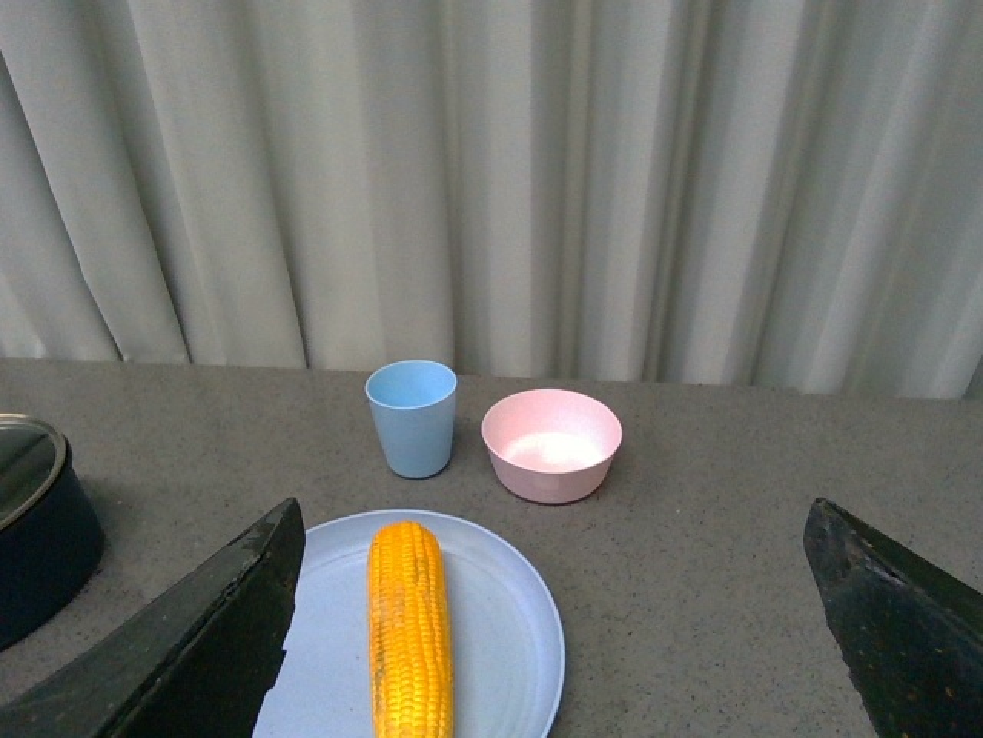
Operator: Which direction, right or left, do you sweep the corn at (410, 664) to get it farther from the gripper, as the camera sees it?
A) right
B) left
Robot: B
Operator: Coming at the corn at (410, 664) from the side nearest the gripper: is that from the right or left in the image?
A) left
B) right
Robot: B
